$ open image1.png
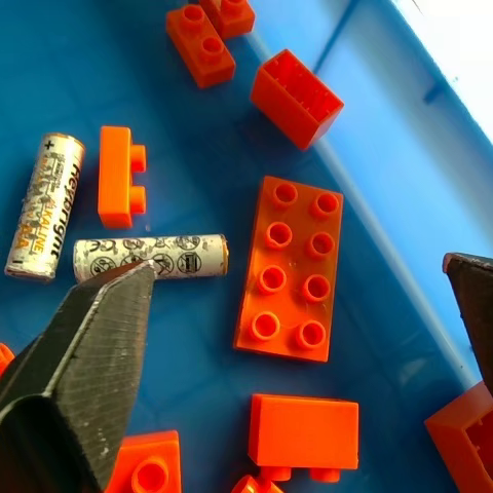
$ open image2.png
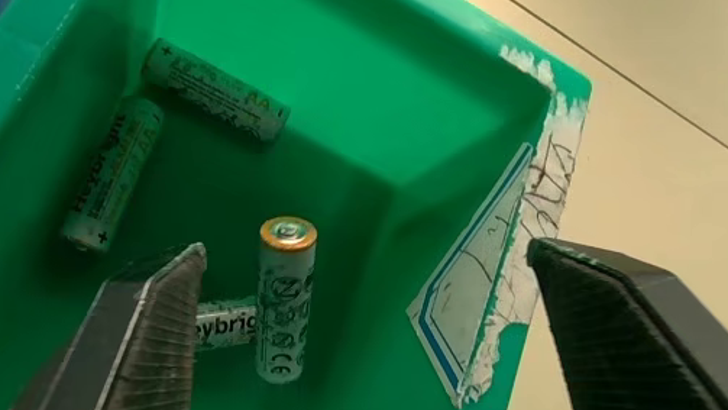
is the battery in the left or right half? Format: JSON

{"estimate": "left"}

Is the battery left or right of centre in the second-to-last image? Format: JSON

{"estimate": "left"}

